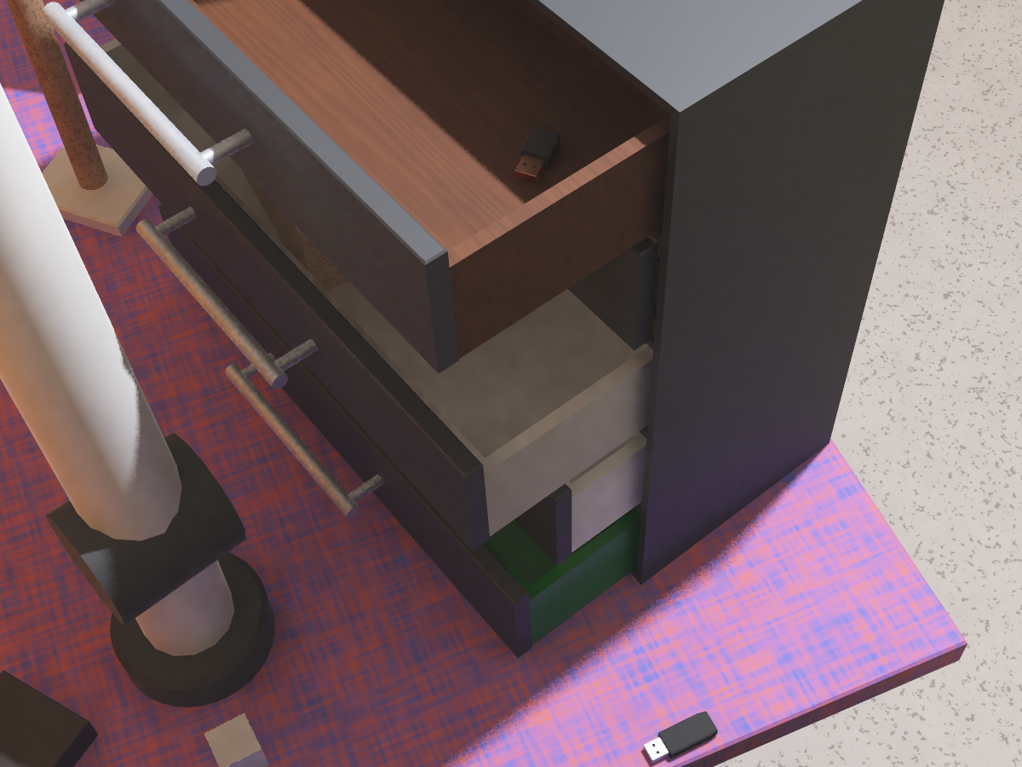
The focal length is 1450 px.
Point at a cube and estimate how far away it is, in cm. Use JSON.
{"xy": [236, 744], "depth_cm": 91.0}
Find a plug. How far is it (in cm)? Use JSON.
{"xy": [681, 737], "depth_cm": 92.2}
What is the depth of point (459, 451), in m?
0.756
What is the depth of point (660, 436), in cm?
85.4
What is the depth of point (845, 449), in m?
2.057
